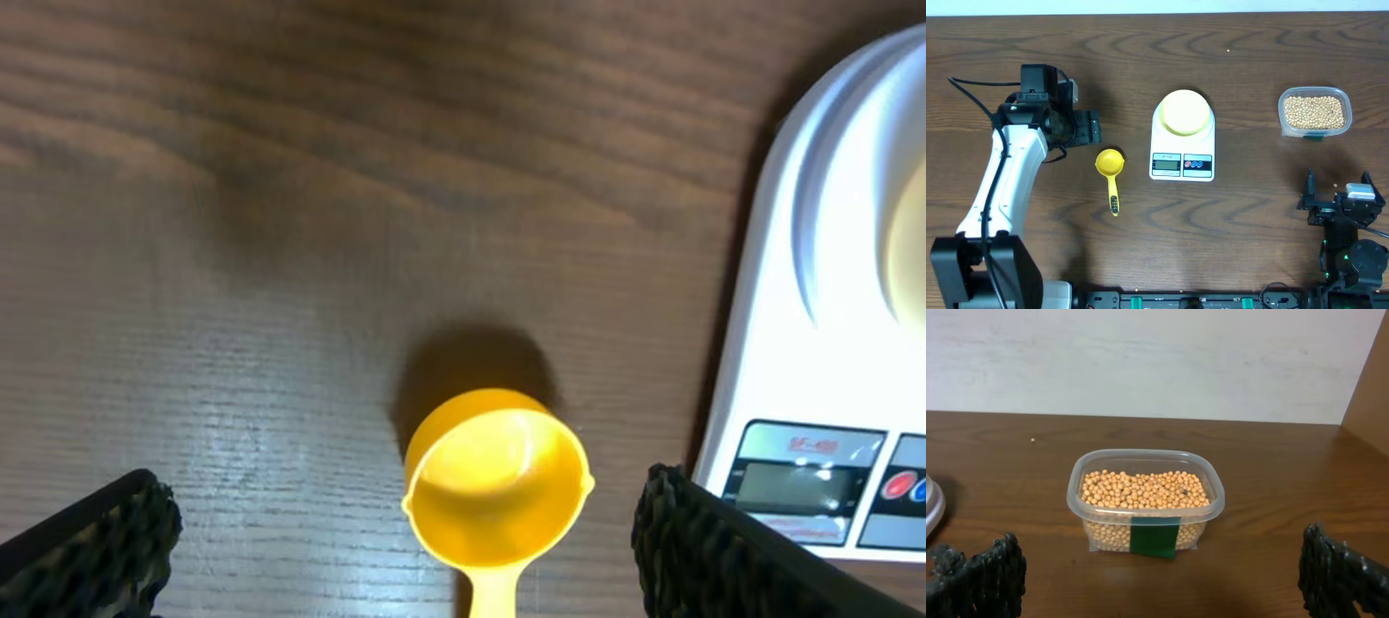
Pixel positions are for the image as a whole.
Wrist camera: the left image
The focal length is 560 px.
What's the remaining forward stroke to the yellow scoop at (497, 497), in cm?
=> Approx. 9.5cm.
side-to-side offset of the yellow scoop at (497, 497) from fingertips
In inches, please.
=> Roughly 1.4in to the right for the yellow scoop at (497, 497).
